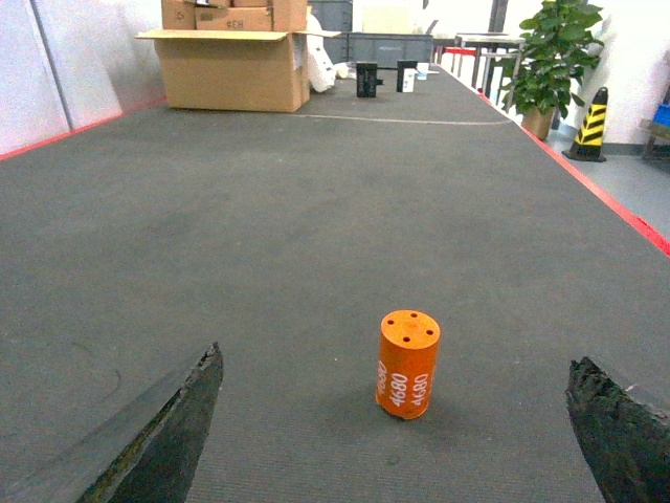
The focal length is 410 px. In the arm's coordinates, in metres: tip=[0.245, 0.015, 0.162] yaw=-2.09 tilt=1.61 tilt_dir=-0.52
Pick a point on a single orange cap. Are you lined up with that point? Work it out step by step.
Single orange cap: pixel (407, 364)
Where the gripper would land if lowered vertically: below the image
Error right in the image ≈ 0.038 m
Error up in the image ≈ 0.158 m
Image right, in the arm's axes = (cos(yaw), sin(yaw)) = (cos(-2.09), sin(-2.09)) = (-0.496, -0.868)
Image up, in the arm's axes = (-sin(yaw), cos(yaw)) = (0.868, -0.496)
Move = error right × image right + error up × image up = 0.038 × (-0.496, -0.868) + 0.158 × (0.868, -0.496) = (0.118, -0.111) m
Goal = tip + move = (0.245, 0.015) + (0.118, -0.111) = (0.363, -0.096) m
Distance to move = √(0.118² + (-0.111)²) = 0.162 m
Lined up (within 0.02 m)? 0.162 ≥ 0.02, so no
